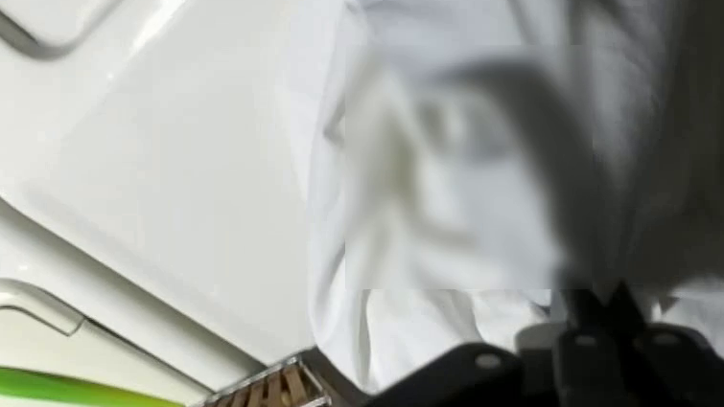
how about the surface at [7, 48], is it farther than 0.23 metres from the camera
Return JSON.
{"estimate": true}
How much further from the camera does the surface at [128, 197] appear to be than the surface at [536, 275], in m? Return JSON.
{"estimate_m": 0.308}
Need depth of the surface at [596, 289] from the camera. Give it in m. Return JSON.
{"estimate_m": 0.144}
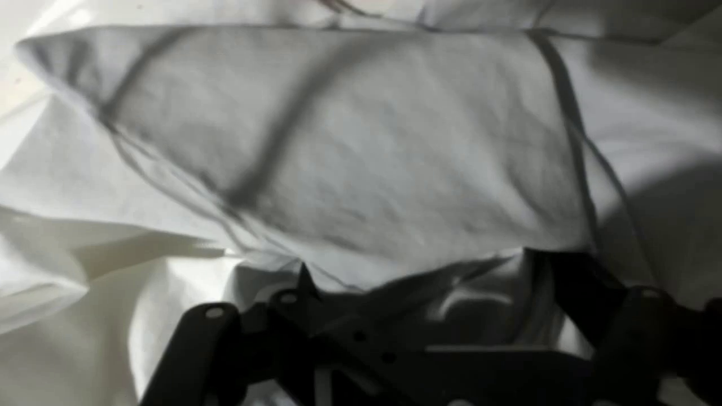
how about the surface at [64, 378], is it farther than 0.4 metres from the camera
Return JSON.
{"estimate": false}
Need depth of the surface at [462, 141] from the camera. Give it in m. Return JSON.
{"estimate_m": 0.140}
